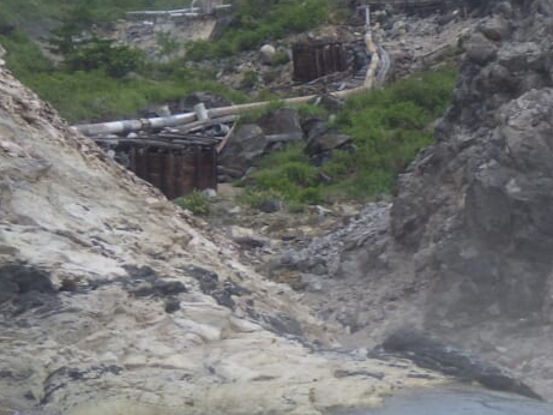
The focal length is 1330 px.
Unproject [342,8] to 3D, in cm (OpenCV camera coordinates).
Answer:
(144, -433, 2888)

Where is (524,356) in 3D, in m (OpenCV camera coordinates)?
(1.99, 1.20, 10.74)

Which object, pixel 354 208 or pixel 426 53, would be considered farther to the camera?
pixel 426 53

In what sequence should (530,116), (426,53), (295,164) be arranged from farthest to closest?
(426,53) > (295,164) > (530,116)

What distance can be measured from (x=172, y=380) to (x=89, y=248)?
4.50 feet

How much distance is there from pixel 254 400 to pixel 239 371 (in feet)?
1.09

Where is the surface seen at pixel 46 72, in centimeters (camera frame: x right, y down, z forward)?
(-423, -248, 2426)

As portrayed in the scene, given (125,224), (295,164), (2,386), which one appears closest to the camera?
(2,386)

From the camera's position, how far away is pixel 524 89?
40.4ft

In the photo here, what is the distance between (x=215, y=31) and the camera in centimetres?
3150

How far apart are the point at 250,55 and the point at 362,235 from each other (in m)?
14.7

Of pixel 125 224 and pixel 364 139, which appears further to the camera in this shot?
pixel 364 139

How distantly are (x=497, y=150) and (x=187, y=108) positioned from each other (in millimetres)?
11523

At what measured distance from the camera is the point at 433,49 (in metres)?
24.1

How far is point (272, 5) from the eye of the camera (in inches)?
1208

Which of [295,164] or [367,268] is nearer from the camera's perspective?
[367,268]

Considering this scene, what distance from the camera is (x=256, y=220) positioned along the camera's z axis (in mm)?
16241

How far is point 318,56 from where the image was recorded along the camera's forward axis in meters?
24.8

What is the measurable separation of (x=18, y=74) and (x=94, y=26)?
10.3m

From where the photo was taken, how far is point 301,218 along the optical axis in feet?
53.2

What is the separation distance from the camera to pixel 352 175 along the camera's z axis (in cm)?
1783

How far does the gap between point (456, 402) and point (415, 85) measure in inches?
510

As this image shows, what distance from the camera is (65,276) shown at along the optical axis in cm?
853
